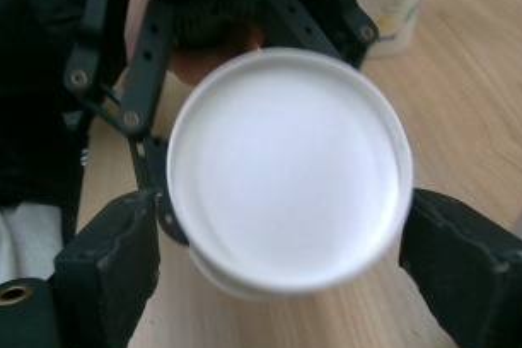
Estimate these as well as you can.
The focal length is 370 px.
### Does the outermost cup at column 289, row 154 fit in 1 inch of space side to side? Return a boolean.
false

